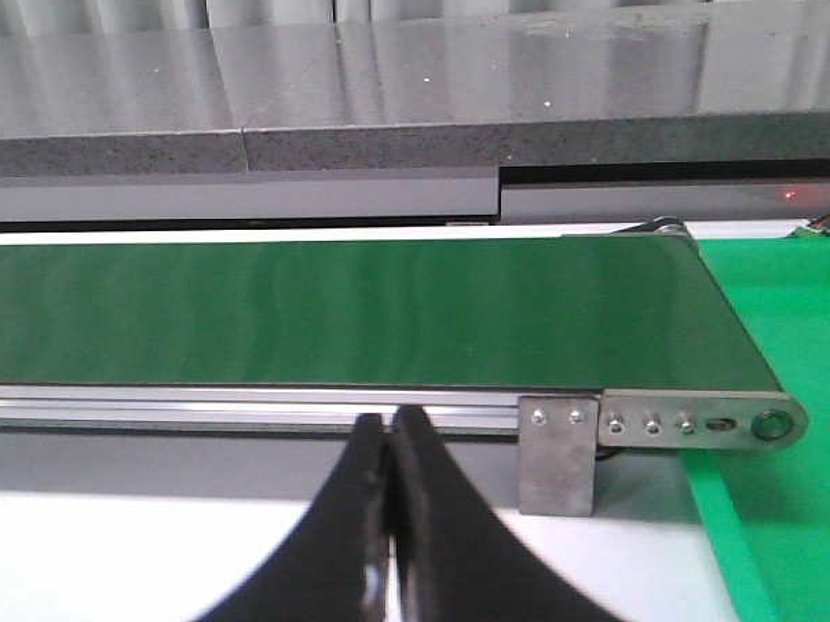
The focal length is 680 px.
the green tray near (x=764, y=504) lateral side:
right
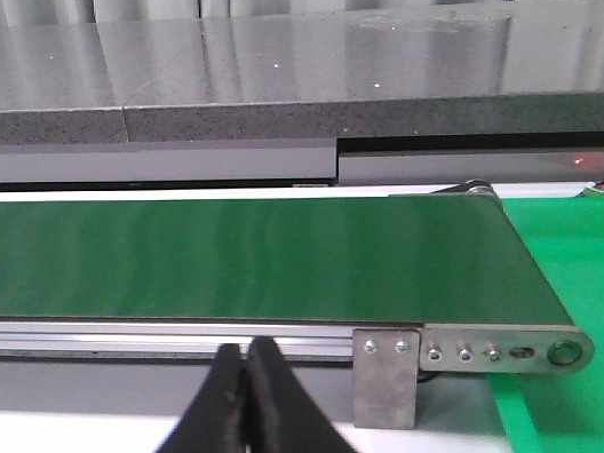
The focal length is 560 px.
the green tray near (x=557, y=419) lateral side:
right
